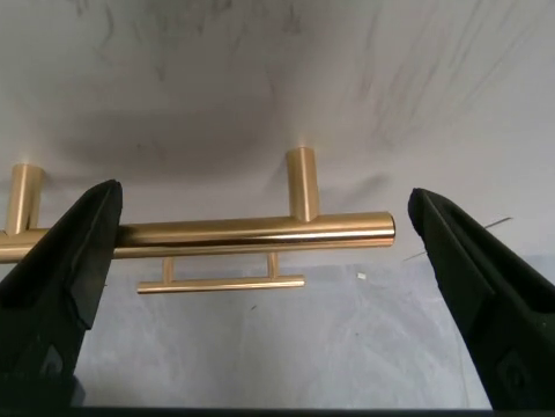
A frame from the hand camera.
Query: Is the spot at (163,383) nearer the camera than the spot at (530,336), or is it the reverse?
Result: spot at (530,336)
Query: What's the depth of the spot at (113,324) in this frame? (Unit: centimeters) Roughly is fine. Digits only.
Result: 45
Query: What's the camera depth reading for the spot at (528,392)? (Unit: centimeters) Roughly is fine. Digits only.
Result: 8
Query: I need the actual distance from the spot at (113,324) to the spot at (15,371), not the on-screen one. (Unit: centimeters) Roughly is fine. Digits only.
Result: 44
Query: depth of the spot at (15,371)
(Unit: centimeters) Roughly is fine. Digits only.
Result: 6
